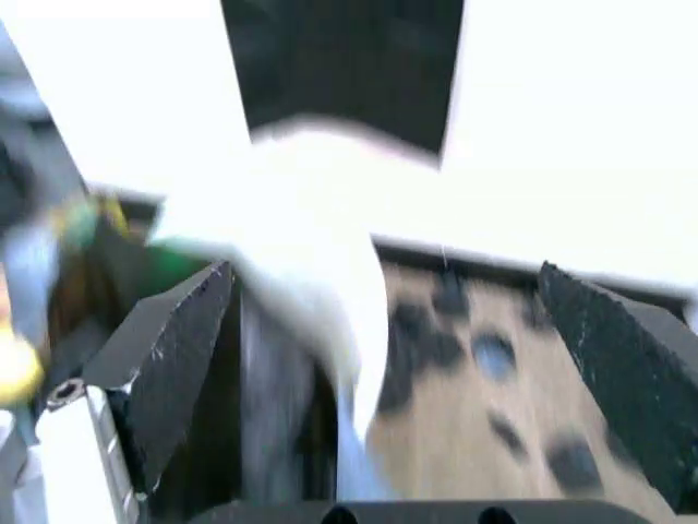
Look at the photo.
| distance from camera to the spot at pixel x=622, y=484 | 44.6 centimeters |
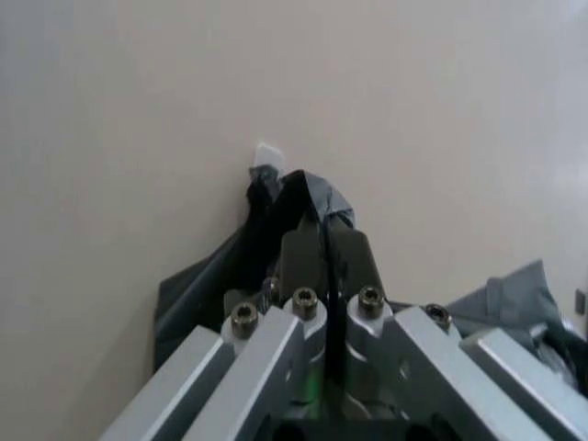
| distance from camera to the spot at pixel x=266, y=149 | 40.1 centimeters |
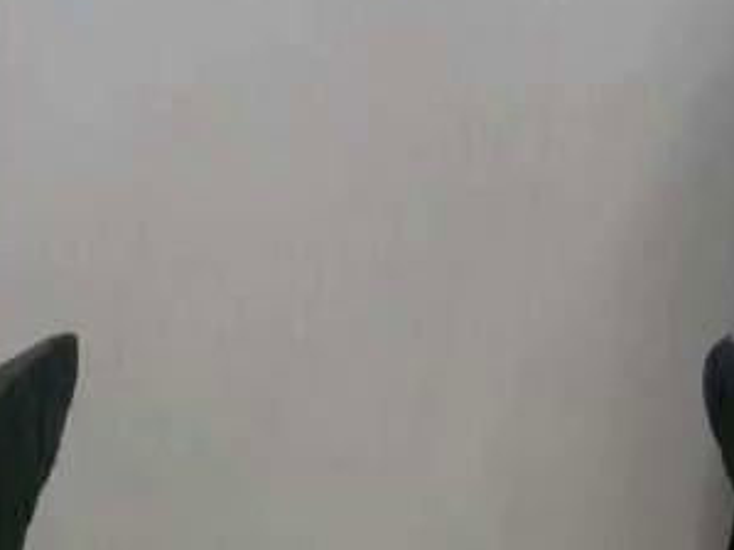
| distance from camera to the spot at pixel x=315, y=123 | 41.0 centimeters |
